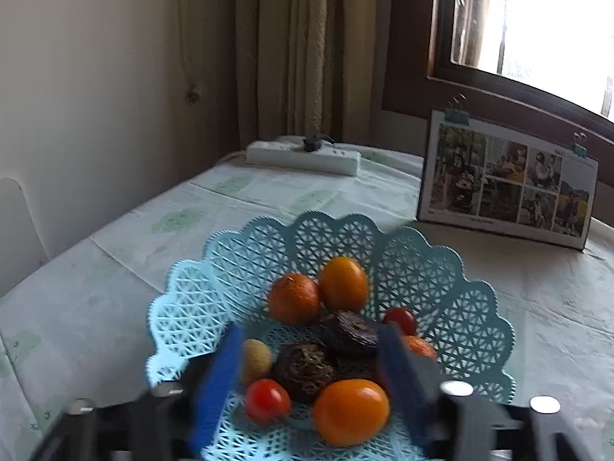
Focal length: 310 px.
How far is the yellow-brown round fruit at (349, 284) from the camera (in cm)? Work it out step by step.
True size: about 3.6 cm
Edge pixels: (319, 283), (368, 285)
Size in pixels = sqrt((368 - 319)^2 + (285 - 283)^2) = 49 px
Depth = focal length * true size / size in pixels = 310 * 3.6 / 49 = 22.8 cm
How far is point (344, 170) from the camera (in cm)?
48.1
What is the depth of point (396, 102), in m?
0.771
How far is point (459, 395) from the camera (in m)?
0.069
